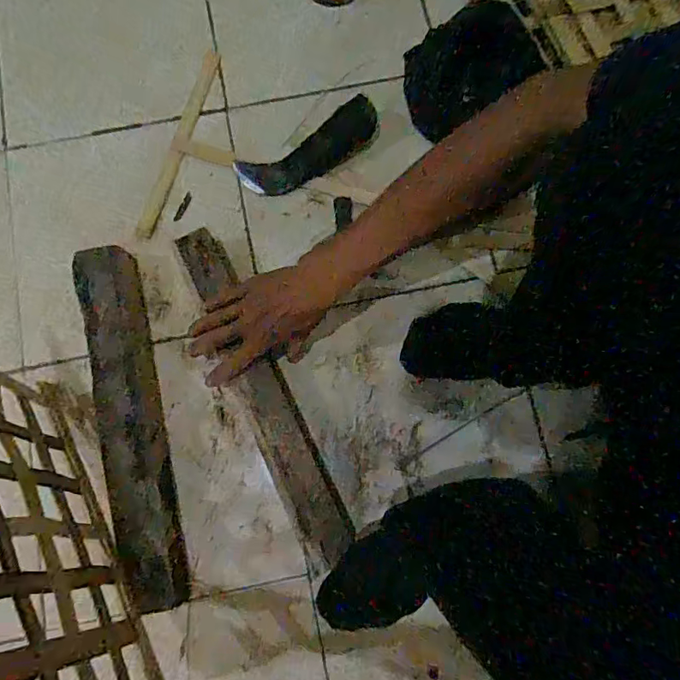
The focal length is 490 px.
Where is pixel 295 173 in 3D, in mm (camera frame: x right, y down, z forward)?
(-58, -214, 636)

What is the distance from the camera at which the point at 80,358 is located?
0.595m

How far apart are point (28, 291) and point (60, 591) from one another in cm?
37.6

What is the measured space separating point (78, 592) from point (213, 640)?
18.3cm

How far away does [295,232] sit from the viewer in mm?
636

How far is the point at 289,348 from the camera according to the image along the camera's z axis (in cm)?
58.9

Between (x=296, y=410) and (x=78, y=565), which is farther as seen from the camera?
(x=296, y=410)

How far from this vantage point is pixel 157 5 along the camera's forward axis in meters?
0.672

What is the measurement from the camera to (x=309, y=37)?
69.2 centimetres

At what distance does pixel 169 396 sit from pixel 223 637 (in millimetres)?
273

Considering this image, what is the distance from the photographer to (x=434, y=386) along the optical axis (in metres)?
0.597

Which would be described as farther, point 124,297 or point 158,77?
point 158,77

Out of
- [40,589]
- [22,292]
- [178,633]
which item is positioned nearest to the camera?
[40,589]

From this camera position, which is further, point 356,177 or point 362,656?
point 356,177

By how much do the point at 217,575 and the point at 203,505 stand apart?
7.7cm

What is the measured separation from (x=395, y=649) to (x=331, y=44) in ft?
2.566

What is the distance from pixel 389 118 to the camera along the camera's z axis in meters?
0.656

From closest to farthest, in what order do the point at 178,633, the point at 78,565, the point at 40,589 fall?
the point at 40,589 < the point at 78,565 < the point at 178,633

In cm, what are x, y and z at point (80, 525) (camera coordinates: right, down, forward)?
(-25.6, 18.3, 48.7)

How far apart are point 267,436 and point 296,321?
0.139 metres

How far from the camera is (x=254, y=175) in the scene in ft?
2.103

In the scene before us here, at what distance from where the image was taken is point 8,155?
2.100 ft

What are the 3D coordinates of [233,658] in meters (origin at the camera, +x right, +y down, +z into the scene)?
(-0.116, 0.346, 0.537)
